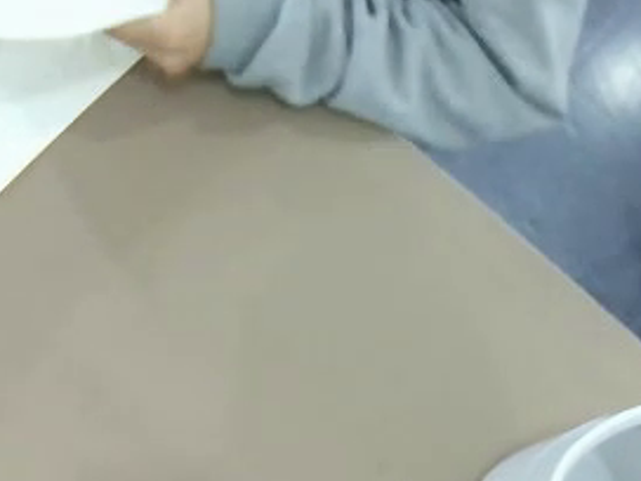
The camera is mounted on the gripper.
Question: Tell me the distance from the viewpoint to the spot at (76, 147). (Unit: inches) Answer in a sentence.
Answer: From the viewpoint of this photo, the spot at (76, 147) is 23.8 inches away.

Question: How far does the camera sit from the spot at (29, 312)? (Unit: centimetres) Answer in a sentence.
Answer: The range from the camera to the spot at (29, 312) is 55.6 centimetres.

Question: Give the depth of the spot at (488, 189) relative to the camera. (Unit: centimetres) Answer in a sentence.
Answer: The spot at (488, 189) appears at a camera distance of 169.0 centimetres.

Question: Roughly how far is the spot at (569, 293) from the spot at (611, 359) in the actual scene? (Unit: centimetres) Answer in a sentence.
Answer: The distance separating the spot at (569, 293) and the spot at (611, 359) is roughly 5.9 centimetres.

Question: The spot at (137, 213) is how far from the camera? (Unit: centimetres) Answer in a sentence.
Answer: From the lens, the spot at (137, 213) is about 59.4 centimetres away.

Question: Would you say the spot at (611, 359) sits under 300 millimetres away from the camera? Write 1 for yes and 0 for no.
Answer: 0

